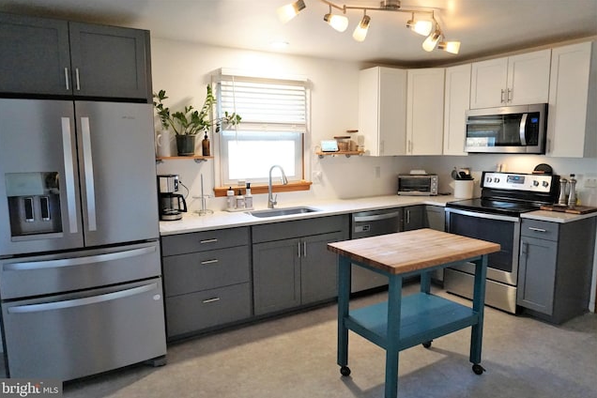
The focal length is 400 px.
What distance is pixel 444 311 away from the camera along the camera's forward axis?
8.42 ft

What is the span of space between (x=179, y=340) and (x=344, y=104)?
110 inches

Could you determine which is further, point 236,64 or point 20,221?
point 236,64

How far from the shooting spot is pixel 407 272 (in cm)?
209

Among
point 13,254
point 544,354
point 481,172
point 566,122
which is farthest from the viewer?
point 481,172

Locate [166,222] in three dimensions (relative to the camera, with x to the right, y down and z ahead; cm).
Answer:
(-99, 18, 298)

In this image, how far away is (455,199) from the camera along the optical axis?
13.6ft

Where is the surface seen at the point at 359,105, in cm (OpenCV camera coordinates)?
(66, -102, 433)

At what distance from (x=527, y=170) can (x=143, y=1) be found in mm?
3555

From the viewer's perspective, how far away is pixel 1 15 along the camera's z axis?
2.15 m

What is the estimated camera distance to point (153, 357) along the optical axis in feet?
8.64

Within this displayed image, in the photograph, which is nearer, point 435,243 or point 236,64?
point 435,243

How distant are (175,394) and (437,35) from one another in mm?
2830

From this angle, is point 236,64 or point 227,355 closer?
point 227,355

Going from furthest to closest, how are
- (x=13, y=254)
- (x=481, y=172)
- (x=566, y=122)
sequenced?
(x=481, y=172) → (x=566, y=122) → (x=13, y=254)

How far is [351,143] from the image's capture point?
419 cm

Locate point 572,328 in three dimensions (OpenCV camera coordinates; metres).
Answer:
(2.17, 1.03, 3.16)

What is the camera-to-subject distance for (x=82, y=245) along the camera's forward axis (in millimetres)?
2356

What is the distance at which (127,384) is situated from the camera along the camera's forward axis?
2.46m

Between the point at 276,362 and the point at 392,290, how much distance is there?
107 centimetres

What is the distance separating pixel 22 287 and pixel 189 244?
101cm

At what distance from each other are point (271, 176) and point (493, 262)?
2.14m

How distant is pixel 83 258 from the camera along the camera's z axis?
2.35 metres
